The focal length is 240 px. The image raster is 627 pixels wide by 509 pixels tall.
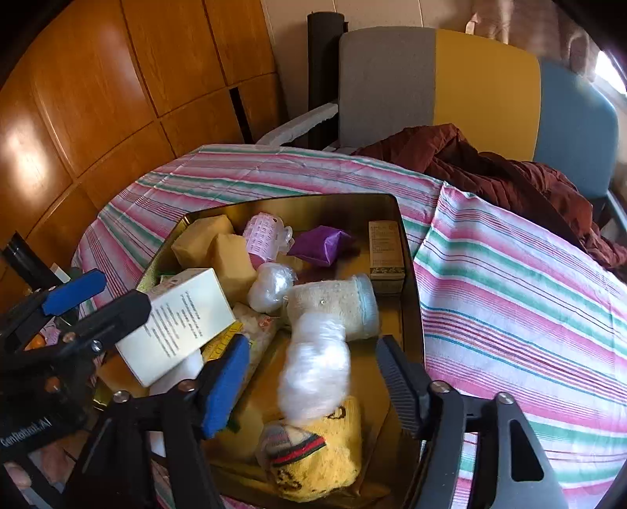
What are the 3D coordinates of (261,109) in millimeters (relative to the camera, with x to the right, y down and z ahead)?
(-266, -867, 1033)

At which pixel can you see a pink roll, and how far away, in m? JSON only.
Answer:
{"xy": [265, 235], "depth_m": 0.256}

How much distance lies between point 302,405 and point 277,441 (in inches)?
1.03

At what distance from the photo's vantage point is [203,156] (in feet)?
1.956

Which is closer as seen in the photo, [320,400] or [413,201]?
[320,400]

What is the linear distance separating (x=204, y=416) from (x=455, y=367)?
7.53 inches

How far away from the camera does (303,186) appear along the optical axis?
369 millimetres

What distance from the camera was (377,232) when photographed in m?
0.228

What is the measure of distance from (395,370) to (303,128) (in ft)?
2.604

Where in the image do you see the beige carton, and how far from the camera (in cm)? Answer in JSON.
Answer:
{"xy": [184, 317], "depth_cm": 14.9}

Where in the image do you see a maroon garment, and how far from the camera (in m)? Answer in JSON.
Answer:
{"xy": [490, 172], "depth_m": 0.349}

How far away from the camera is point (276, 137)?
61.6cm

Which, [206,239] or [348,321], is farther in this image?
[206,239]

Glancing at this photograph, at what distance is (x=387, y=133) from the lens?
0.755 m

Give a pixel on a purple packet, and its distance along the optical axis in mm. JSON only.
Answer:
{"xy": [321, 244], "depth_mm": 230}

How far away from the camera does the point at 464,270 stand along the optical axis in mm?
226

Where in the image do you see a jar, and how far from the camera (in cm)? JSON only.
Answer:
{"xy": [337, 305], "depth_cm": 17.7}

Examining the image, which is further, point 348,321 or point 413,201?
point 413,201

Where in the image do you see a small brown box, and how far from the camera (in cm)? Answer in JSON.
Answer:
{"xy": [386, 250], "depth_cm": 21.2}

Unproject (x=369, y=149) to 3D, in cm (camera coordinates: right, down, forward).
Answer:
(12.6, -27.7, 47.4)

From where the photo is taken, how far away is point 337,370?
13.5 centimetres

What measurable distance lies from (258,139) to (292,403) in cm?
128.1

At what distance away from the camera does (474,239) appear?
0.814 ft
